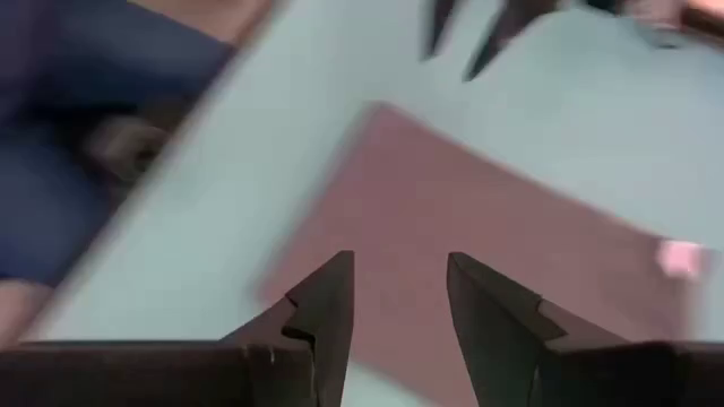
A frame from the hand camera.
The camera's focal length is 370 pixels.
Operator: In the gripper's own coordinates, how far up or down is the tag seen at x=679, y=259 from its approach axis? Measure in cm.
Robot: 13.7cm down
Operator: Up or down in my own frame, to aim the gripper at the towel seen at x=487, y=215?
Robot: down
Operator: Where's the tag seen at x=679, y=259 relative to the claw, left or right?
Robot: right
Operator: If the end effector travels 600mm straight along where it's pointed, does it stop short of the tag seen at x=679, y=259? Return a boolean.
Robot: false
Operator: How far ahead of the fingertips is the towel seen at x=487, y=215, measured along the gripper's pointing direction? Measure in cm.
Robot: 26.1cm
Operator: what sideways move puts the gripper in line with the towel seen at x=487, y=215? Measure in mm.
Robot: 116mm to the right
